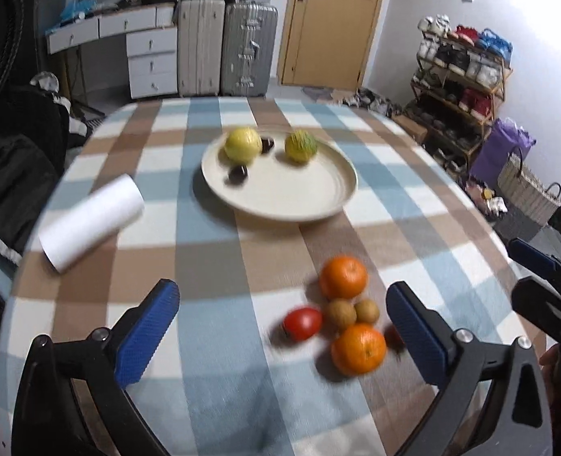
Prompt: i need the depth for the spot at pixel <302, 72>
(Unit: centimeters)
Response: It's about 223.1 centimeters away.

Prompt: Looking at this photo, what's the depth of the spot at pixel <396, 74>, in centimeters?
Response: 200.4 centimeters, roughly.

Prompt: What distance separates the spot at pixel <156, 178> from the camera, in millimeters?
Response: Estimated at 339 millimeters.

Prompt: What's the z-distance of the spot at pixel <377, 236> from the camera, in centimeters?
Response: 32.1 centimeters or so.

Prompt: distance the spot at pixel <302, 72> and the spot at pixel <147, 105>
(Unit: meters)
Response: Best guess: 2.231 meters.

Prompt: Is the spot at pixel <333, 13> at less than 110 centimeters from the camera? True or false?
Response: false

